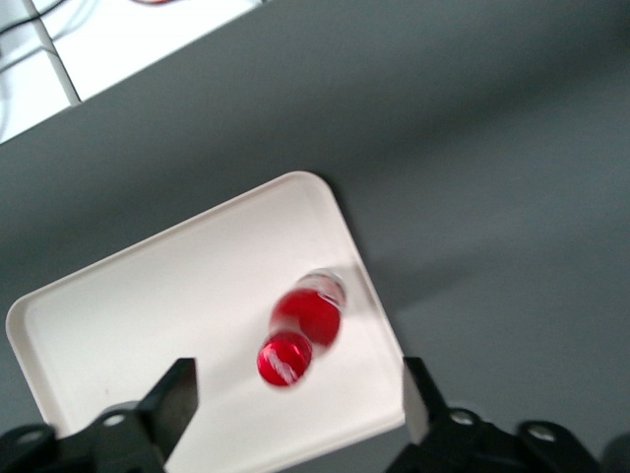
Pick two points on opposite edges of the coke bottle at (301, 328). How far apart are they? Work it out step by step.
Real size ≈ 5.0 cm
Edges: (275, 305), (326, 350)
Size in the image = √((326 - 275)² + (350 - 305)²) = 68 px
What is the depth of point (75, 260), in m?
0.397
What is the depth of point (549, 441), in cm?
8.6
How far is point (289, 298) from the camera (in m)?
0.285
